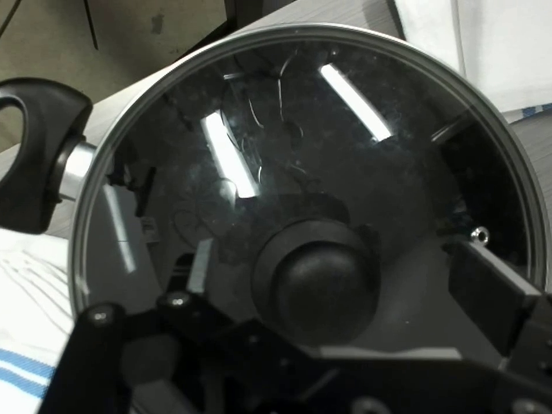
From the camera, how far is the pot handle at 40,166?
Answer:
around 0.216m
In terms of depth, which comes first from the camera: the lid at 357,172 or the knob at 324,282?
Answer:
the knob
If you measured from the camera, would point 79,45 or point 325,366 be closer?
Answer:
point 325,366
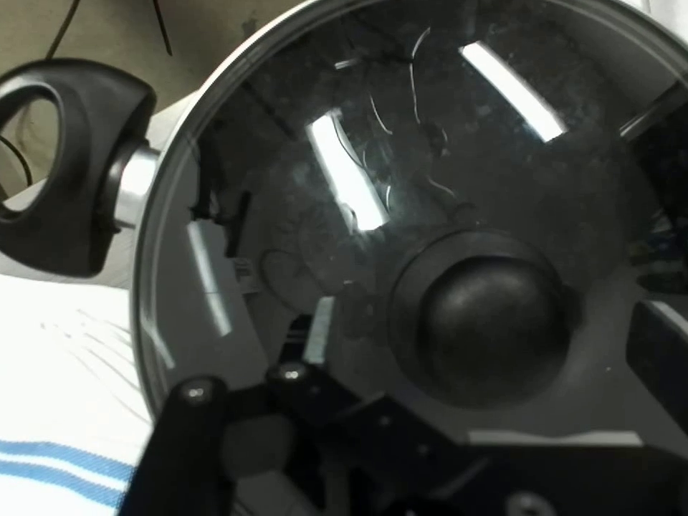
From the camera, how far is point 616,355?
Answer:
around 0.191m
In terms of depth, which comes first from the camera: point 118,319 or point 524,220?
Answer:
point 524,220
If you measured from the camera, would point 137,174 or point 486,345 be closer?
Answer:
point 486,345
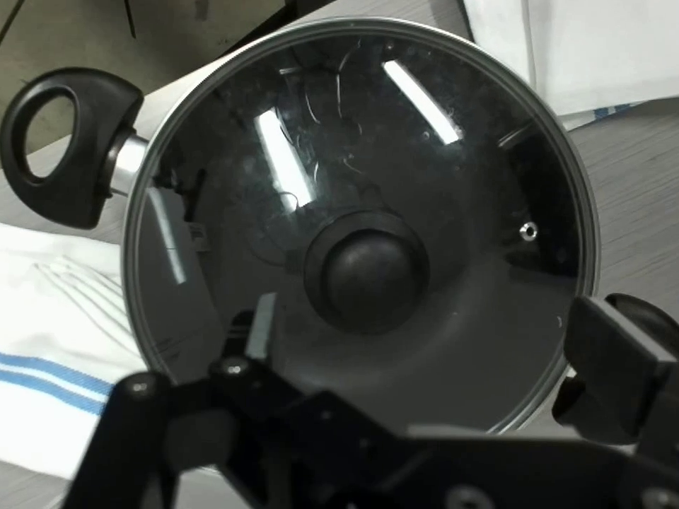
From the camera, how far is the pot handle at 120,120?
Answer:
around 0.264m
In terms of depth, which comes first from the camera: point 192,35 or the lid at 467,184?
Answer:
the lid at 467,184
If you measured from the camera, would point 249,281 or point 183,438 be closer?
Answer:
point 183,438
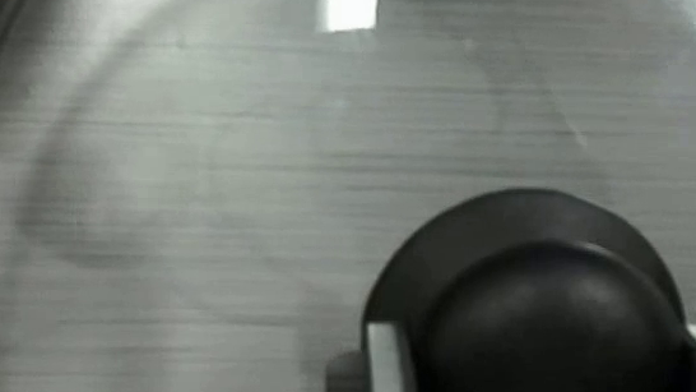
From the camera, how far is the black knob at 541,293?
Answer:
around 0.148m
